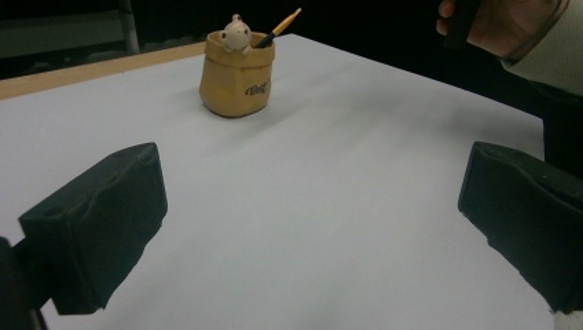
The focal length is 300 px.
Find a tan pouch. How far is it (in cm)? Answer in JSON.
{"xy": [235, 80], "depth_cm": 31.8}
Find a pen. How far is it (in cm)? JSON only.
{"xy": [286, 22], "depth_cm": 34.1}
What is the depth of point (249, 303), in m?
0.178
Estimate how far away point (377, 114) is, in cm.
41.6
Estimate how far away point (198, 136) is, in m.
0.310
